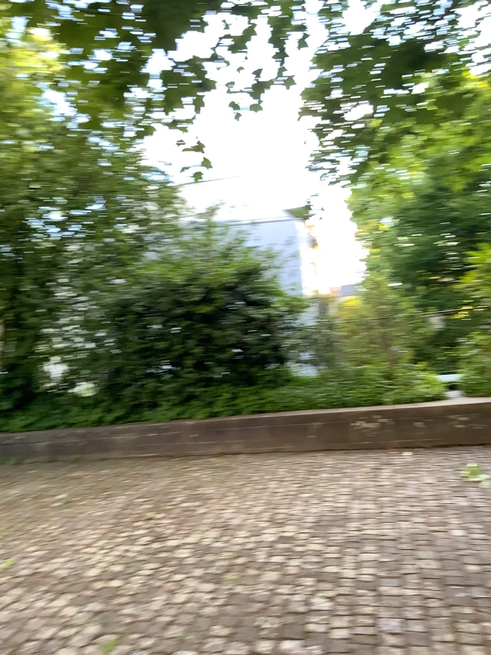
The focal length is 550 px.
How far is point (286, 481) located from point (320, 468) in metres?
0.50

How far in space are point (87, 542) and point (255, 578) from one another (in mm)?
1237

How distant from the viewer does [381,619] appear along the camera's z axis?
2.36 meters

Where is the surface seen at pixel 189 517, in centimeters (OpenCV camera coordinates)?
(-39, 138, 383)

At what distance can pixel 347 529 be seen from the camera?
11.0 feet

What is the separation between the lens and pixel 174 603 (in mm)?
2619

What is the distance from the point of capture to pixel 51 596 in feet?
9.13

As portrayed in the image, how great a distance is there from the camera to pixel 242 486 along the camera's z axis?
453 centimetres

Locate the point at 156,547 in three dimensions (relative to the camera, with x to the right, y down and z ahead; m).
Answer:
(-0.53, 1.37, 3.30)

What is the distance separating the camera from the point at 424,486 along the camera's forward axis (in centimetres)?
408

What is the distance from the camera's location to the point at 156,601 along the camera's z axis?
2.66 metres

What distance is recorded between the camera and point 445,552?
9.58 ft

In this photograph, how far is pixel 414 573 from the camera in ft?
8.98

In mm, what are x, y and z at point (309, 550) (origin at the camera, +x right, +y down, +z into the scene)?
(370, 1304, 3102)
